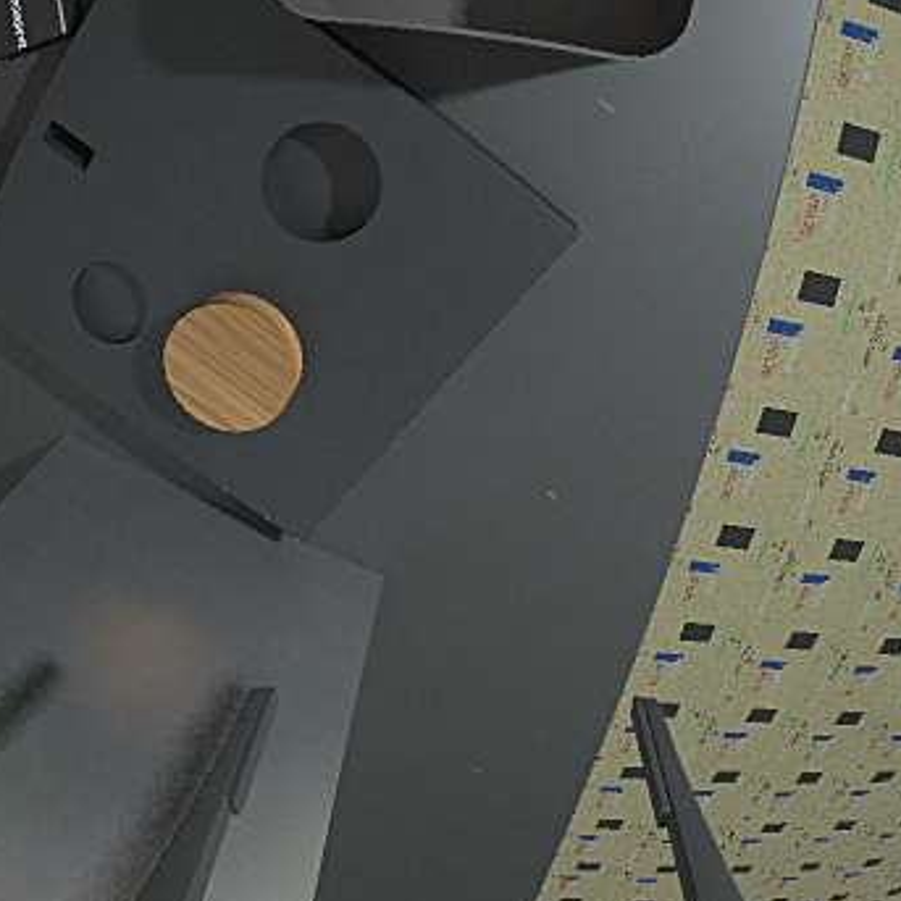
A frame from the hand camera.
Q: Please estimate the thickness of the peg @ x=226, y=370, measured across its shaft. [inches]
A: 1.9
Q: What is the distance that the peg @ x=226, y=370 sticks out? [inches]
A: 0.5
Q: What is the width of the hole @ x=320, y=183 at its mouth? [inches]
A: 1.6
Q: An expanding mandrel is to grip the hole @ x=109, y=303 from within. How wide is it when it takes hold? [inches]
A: 1.3
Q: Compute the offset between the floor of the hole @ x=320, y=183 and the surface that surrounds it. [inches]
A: 0.6
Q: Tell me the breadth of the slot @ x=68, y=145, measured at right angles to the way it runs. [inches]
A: 0.4
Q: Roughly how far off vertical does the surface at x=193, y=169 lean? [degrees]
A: 90
